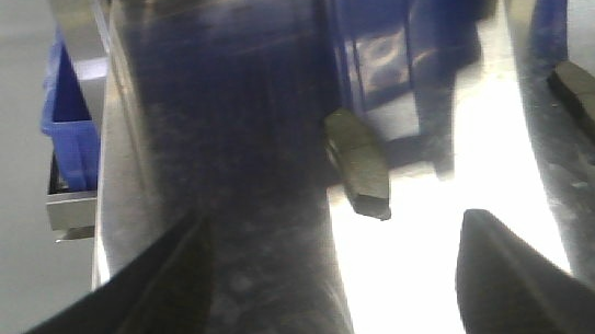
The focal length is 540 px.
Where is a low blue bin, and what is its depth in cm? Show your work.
Pixel: (67, 123)
Edges: (47, 73), (91, 189)
Size in the image = √((91 − 47)² + (189 − 73)²) = 124 px
Actual size ≈ 21.4 cm
Depth = focal length × actual size / size in the image = 540 × 21.4 / 124 = 93.2 cm
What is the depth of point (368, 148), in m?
0.416
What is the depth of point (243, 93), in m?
0.481
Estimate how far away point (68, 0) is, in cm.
64.3
